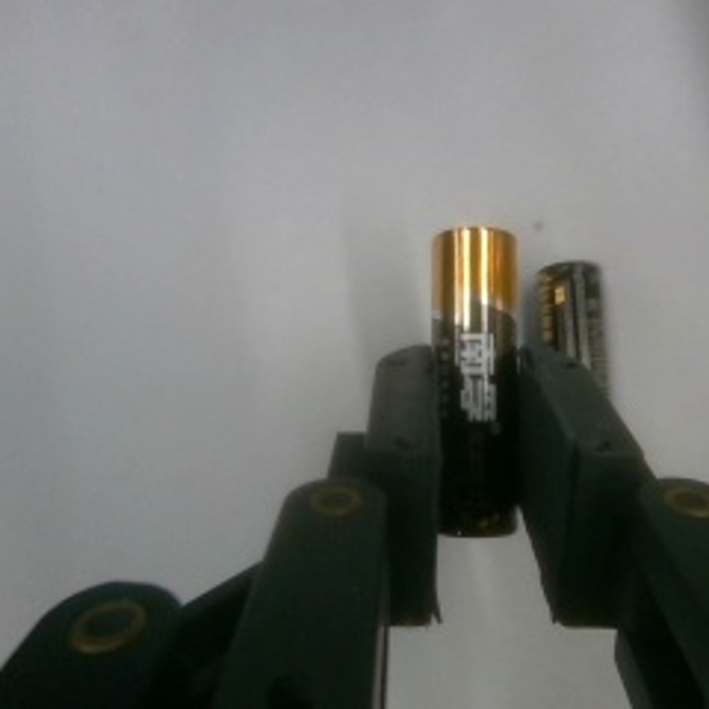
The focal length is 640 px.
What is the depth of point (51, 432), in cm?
13.2
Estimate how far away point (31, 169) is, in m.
0.141
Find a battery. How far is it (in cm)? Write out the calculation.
Position in the image: (474, 249)
Edge pixels: (472, 228), (480, 536)
Apparent size = √((480 − 472)² + (536 − 228)²) = 308 px
True size ≈ 4.6 cm
Distance from the camera = focal length × true size / apparent size = 640 × 4.6 / 308 = 9.6 cm
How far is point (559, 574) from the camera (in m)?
0.076
